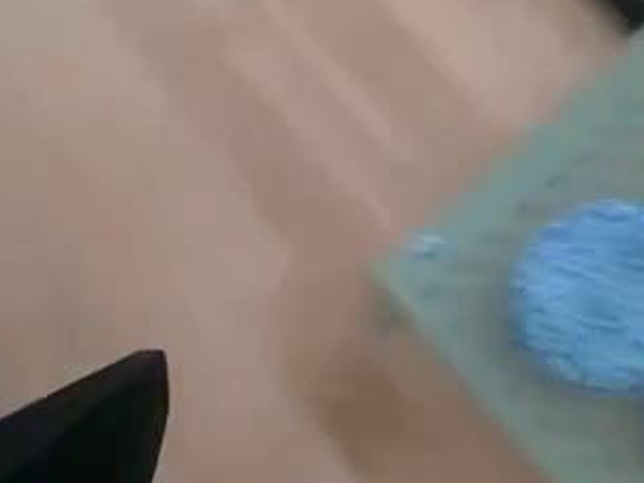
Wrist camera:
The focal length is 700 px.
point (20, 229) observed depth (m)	0.424
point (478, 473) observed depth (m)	0.372
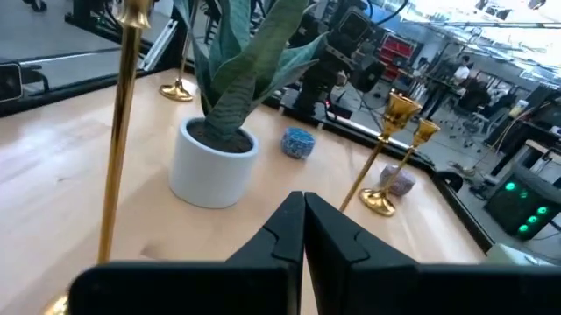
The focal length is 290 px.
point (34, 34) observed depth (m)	2.654
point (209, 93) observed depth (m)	0.290
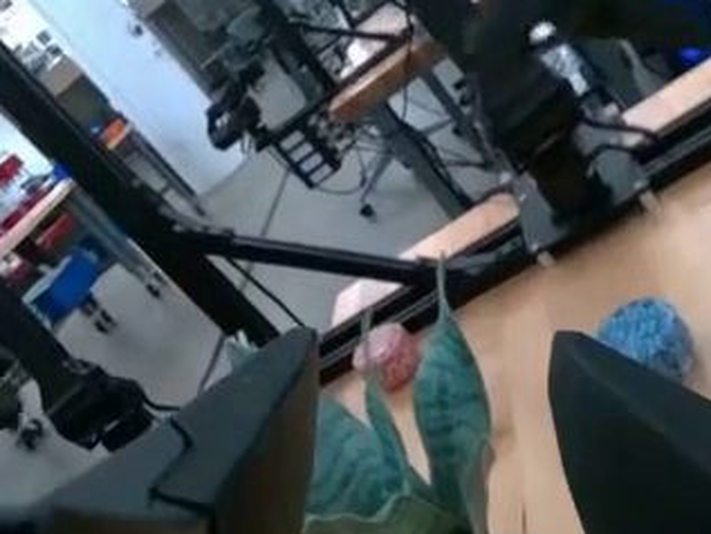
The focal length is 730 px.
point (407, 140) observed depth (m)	2.025
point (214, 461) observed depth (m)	0.067
